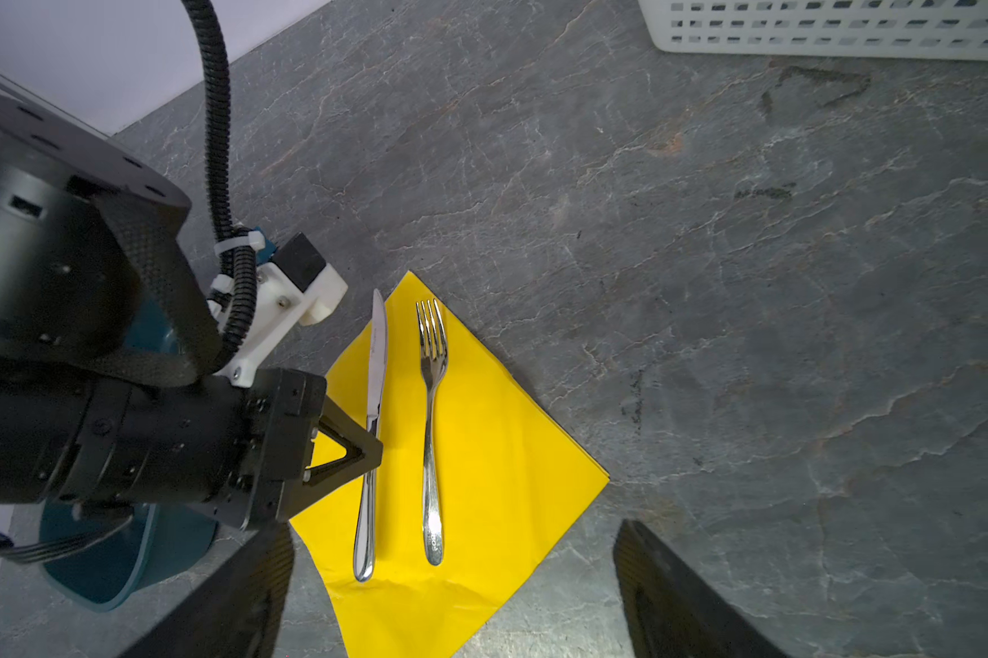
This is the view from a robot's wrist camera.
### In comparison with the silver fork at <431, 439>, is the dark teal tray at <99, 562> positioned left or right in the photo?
Left

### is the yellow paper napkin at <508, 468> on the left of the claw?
Nope

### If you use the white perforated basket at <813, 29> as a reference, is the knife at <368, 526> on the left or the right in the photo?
Left

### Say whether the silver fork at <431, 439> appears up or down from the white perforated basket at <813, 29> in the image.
Down

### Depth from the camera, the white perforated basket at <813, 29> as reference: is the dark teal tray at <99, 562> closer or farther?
Farther

